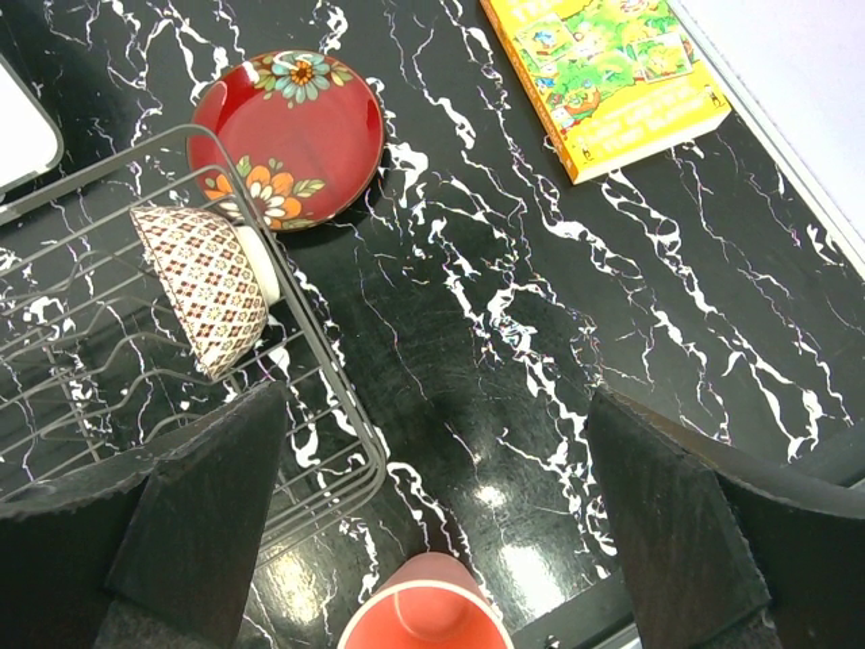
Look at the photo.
Prompt: Placing a thin print of this photo face down on a lightbox and looking down through the paper, which side would the red patterned bowl at (x=295, y=118) appear on: left or right?
Response: Right.

Prompt: With 12 o'clock as straight ahead, which is closer to the direction of the red patterned bowl at (x=295, y=118) for a viewer at the camera looking where it looks: 9 o'clock or 3 o'clock?
Response: 9 o'clock.

